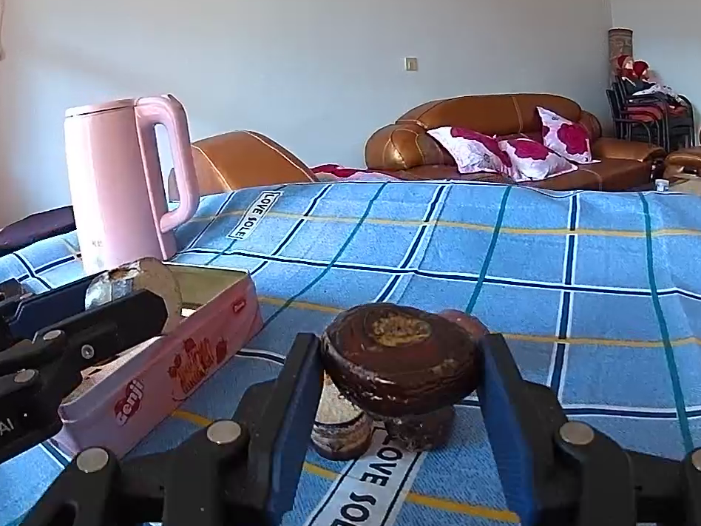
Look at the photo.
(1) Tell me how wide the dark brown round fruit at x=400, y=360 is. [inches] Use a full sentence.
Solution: To fit around the dark brown round fruit at x=400, y=360, the fingers should spread 1.5 inches.
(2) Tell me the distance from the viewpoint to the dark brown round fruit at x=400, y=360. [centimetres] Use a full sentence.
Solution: The dark brown round fruit at x=400, y=360 sits 10.6 centimetres from the camera.
